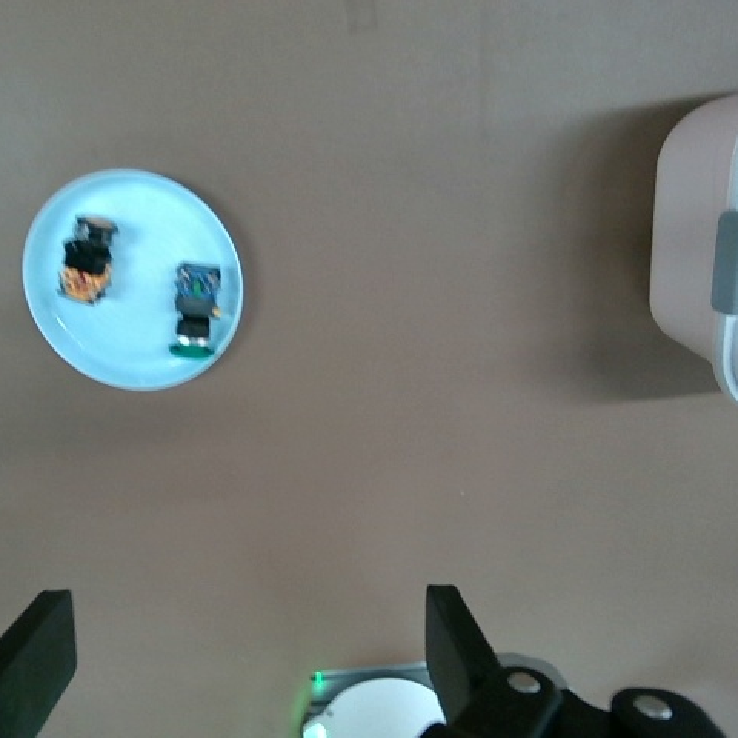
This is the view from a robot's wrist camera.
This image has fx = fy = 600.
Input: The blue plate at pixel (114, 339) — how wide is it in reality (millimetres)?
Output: 185 mm
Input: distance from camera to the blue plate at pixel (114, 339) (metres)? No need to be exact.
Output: 0.53 m or so.
